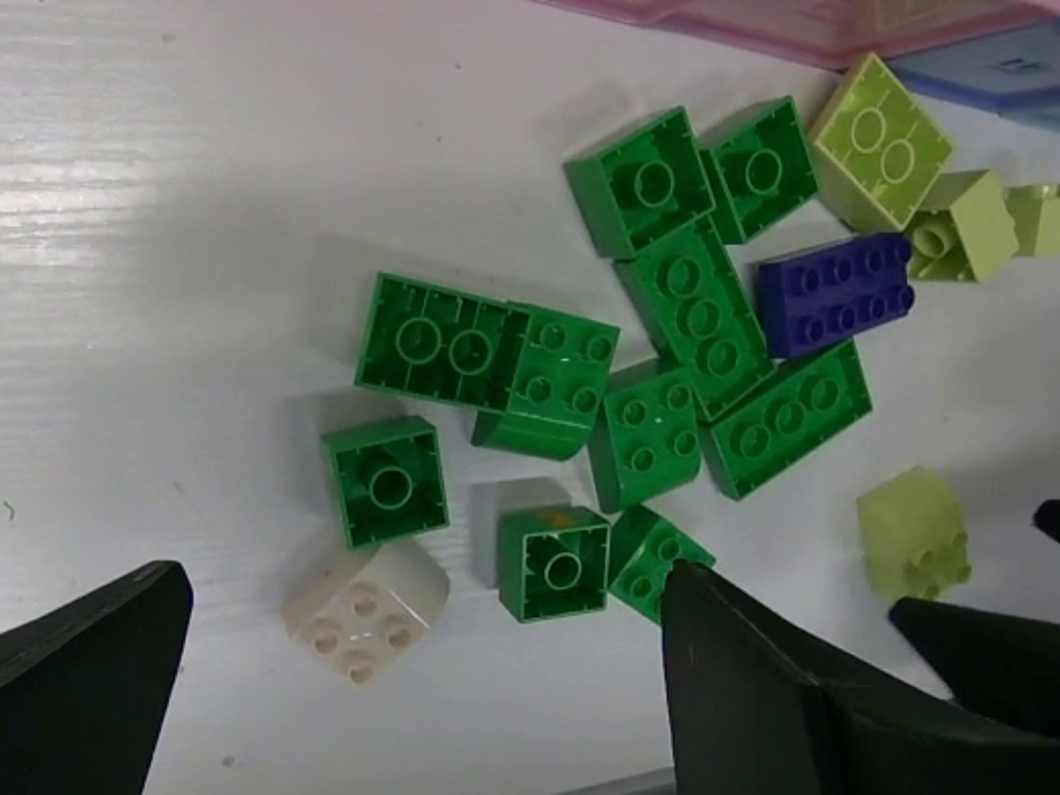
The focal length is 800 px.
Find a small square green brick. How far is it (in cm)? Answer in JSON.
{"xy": [386, 469], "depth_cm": 23.0}
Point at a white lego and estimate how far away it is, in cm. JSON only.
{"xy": [374, 600], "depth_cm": 24.3}
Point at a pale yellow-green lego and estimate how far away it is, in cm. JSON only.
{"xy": [912, 518], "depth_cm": 30.7}
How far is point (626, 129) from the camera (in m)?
0.246
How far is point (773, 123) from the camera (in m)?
0.240
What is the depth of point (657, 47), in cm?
24.2
